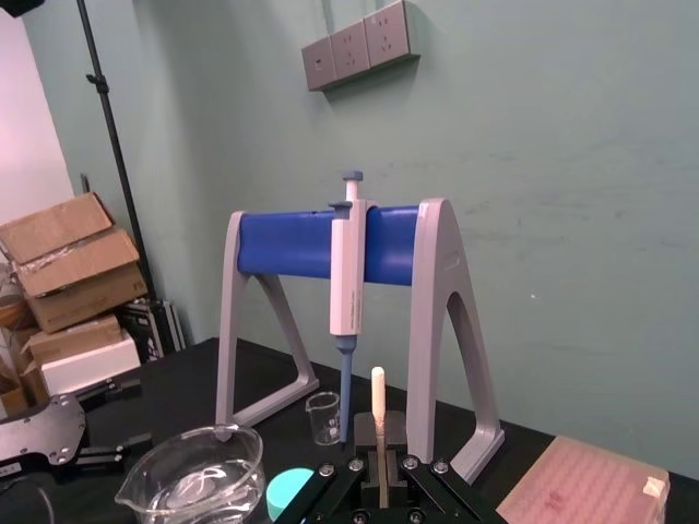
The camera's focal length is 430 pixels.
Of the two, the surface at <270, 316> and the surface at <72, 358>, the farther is the surface at <72, 358>.
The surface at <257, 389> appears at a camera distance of 0.672 m.
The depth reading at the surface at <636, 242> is 0.607 m.
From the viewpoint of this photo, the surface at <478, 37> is 0.681 m away.
